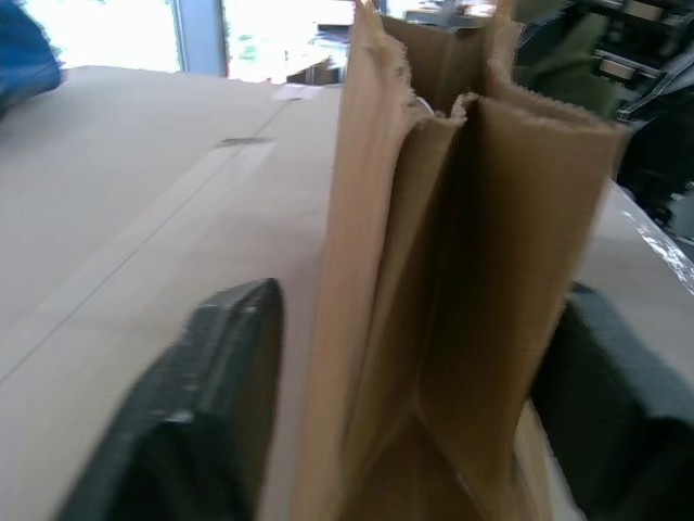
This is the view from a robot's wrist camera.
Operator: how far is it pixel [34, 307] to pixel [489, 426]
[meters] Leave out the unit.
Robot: 0.23
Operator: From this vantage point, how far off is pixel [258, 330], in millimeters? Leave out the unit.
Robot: 73
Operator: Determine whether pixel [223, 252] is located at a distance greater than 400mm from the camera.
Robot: no
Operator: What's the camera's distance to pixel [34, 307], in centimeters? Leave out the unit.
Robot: 21
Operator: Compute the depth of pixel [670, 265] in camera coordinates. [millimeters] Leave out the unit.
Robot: 298
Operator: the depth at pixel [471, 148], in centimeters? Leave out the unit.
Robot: 7
